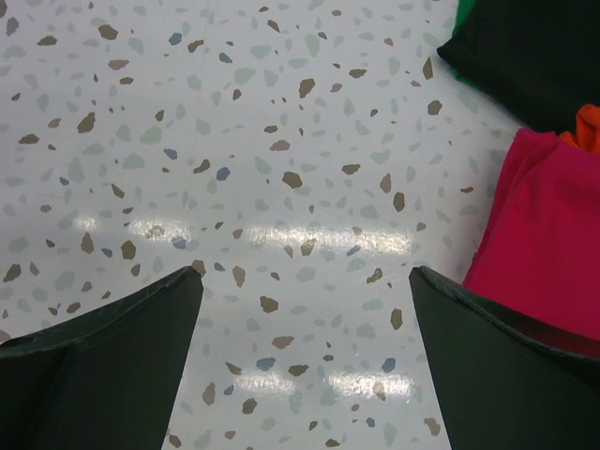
Question: Distance from camera to the surface at [428, 36] minus distance to the surface at [274, 386]: what is it (metres)? Format: JSON
Answer: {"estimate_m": 0.054}

Question: Distance from camera to the surface at [510, 86] minus distance to the surface at [510, 429]: what is it (metres)? Format: JSON
Answer: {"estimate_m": 0.290}

Question: How far does the camera sit from the surface at [173, 154] (metres)? Format: JSON
Answer: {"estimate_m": 0.376}

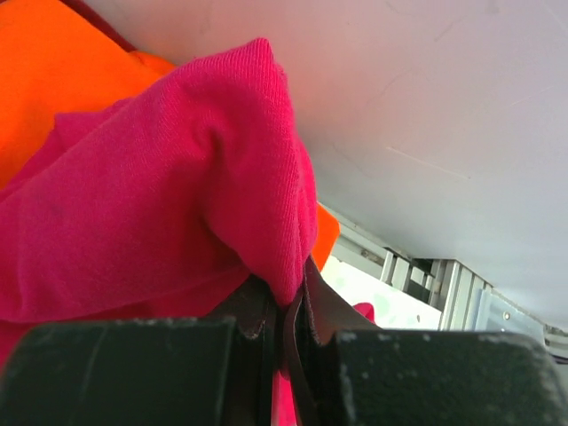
Question: Distance from camera to the surface at [366, 140] minus distance to the surface at [98, 223]: what is it (metres)? Format: JSON
Answer: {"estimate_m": 0.114}

Question: Distance from camera to the surface at [422, 33] minus distance to the surface at [190, 399]: what is it (metres)? Format: JSON
Answer: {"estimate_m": 0.102}

Question: How far does the camera sit from the surface at [390, 185] (metres)? Format: JSON
Answer: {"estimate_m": 0.268}

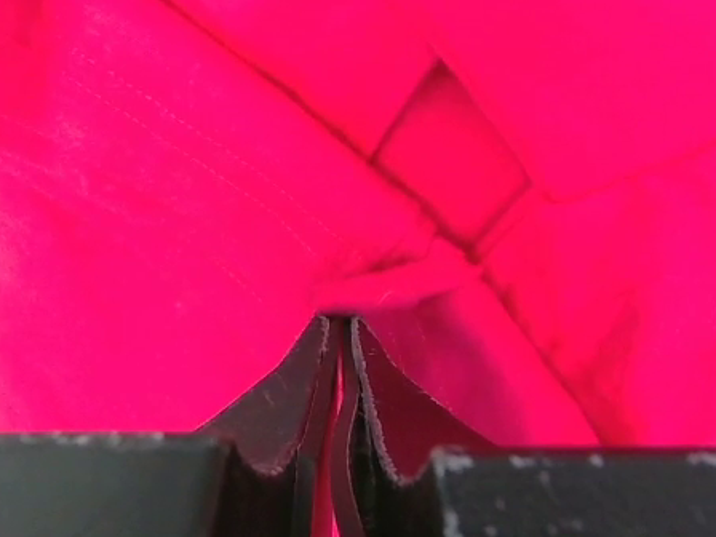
Question: Distance from camera to the surface at [264, 77] minus distance to the surface at [304, 368]: what is it (metres)? Format: JSON
Answer: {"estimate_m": 0.038}

Question: Distance from camera to the surface at [43, 331] minus distance to the surface at [5, 83]: what is it (metres)? Format: JSON
Answer: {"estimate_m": 0.059}

Question: How far does the camera sit from the surface at [680, 250] (metres)? Format: JSON
Answer: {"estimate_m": 0.136}

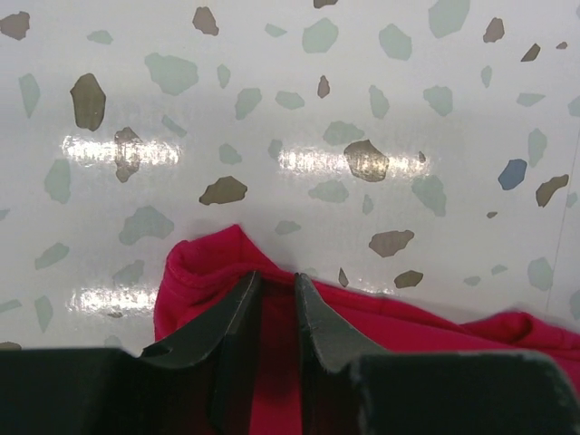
Question: How far does the camera sit from the surface at [522, 144] (metres)? Format: JSON
Answer: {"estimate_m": 0.161}

